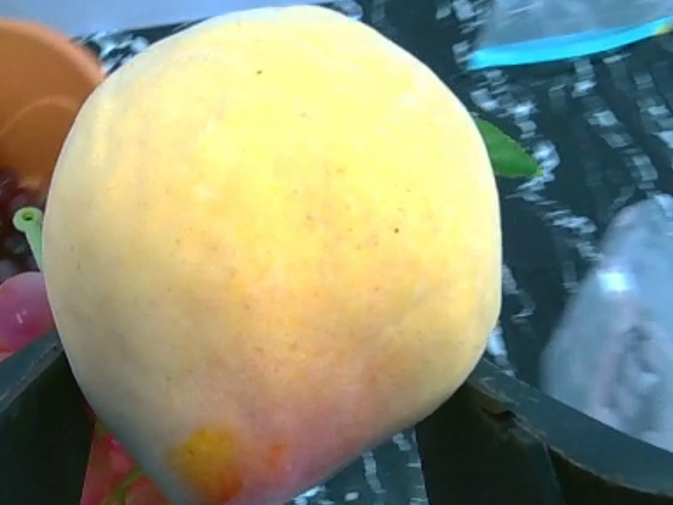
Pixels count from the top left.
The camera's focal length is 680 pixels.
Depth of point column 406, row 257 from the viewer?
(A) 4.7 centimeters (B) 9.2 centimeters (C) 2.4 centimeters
(B)
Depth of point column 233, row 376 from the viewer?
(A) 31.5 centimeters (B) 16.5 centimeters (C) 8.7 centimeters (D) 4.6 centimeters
(C)
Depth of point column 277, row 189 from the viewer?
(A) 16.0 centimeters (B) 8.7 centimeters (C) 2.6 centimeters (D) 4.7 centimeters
(B)
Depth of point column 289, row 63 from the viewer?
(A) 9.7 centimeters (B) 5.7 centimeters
(A)
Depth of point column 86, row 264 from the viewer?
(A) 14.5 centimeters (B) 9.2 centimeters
(B)
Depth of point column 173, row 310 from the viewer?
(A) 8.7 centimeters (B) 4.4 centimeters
(A)
